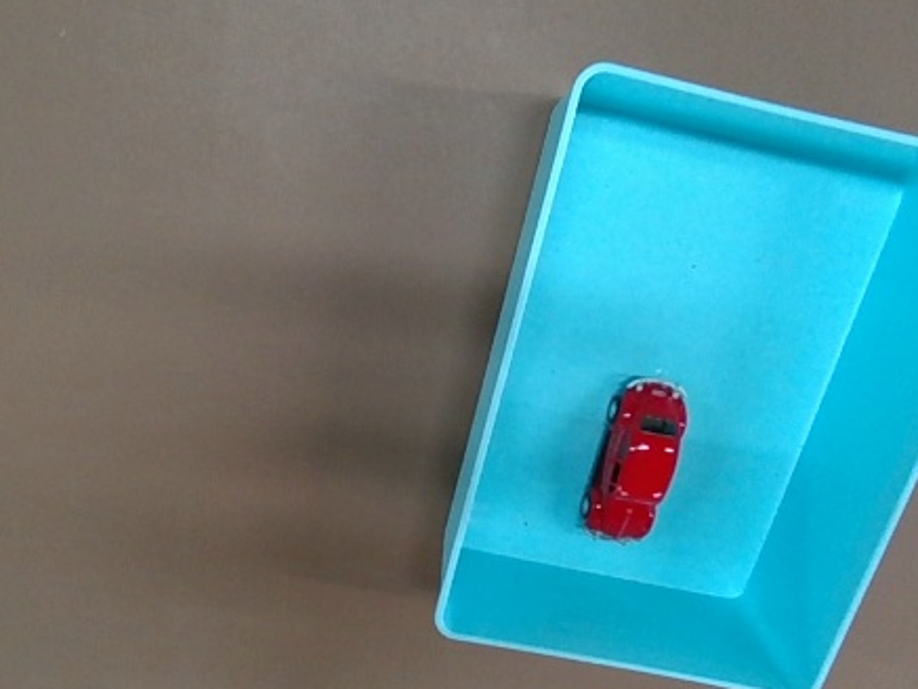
Can I get the width of the red beetle toy, in inches?
Roughly 1.8 inches.
I need the actual distance from the red beetle toy at (637, 456) to the blue box at (708, 209), not the on-screen one. In inches, please.
That's roughly 6.2 inches.
What's the overall length of the red beetle toy, in inches?
4.1 inches end to end.
